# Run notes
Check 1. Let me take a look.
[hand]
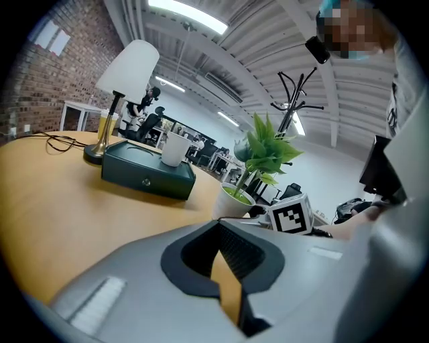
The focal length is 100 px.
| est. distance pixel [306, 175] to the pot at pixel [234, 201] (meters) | 3.61 |
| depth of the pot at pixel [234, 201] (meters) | 0.22 |
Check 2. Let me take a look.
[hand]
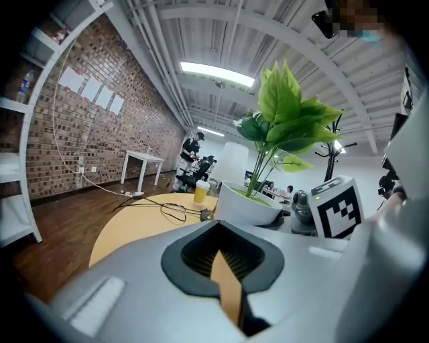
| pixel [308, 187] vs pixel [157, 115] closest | pixel [157, 115] |
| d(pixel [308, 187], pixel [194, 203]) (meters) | 4.36 |
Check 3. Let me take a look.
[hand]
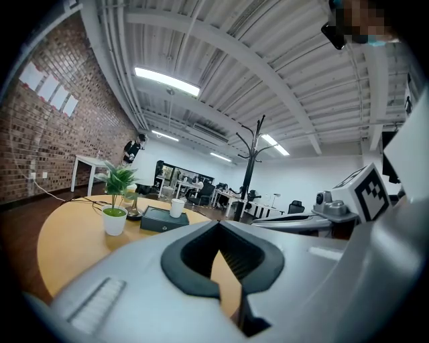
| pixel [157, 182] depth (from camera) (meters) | 3.77 |
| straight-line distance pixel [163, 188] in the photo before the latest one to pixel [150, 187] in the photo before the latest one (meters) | 0.36 |
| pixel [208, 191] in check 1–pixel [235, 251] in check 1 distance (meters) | 0.35 |
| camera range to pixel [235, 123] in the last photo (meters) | 2.72 |
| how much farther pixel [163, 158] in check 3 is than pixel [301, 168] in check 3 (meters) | 1.59 |
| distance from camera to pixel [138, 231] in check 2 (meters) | 0.24 |
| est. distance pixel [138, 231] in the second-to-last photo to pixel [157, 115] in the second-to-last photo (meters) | 2.99 |
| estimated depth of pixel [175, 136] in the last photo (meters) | 4.54 |
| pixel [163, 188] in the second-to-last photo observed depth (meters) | 2.50 |
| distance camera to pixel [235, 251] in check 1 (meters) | 0.08 |
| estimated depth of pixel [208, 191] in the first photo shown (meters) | 0.42 |
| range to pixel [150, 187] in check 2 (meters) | 2.24 |
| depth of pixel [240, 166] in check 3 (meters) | 5.13 |
